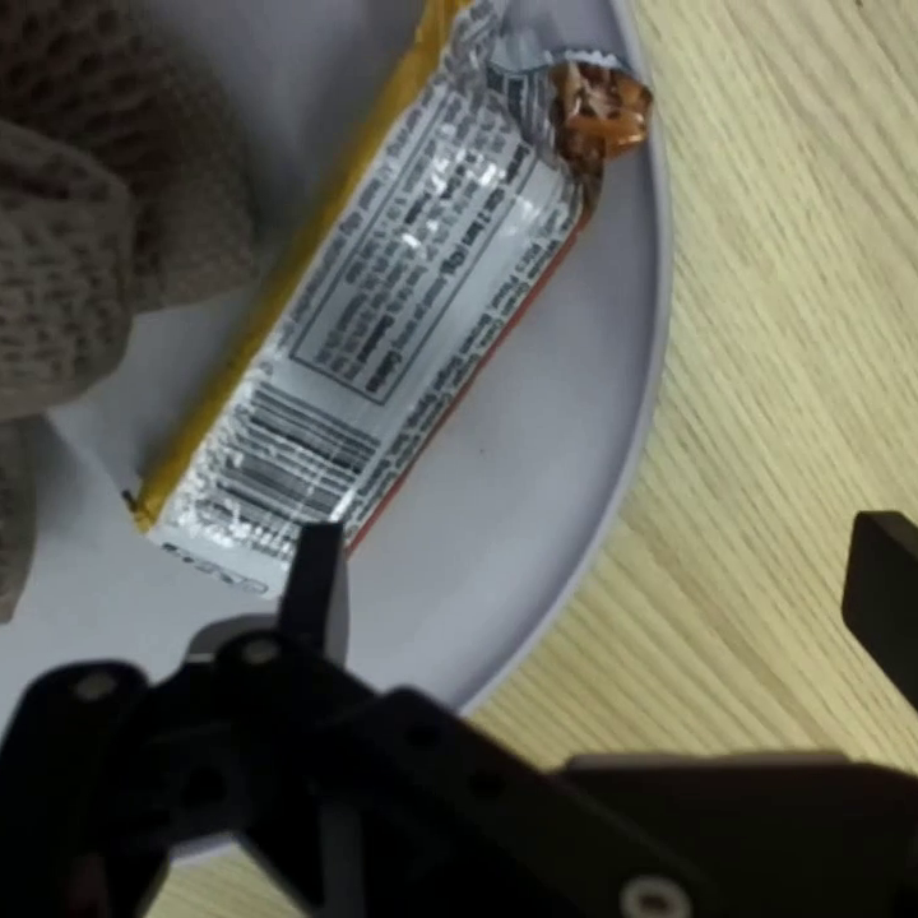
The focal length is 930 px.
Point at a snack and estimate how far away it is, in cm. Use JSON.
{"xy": [440, 233], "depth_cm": 15.4}
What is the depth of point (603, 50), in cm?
16.4
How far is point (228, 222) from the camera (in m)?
0.158
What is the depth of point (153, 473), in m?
0.179
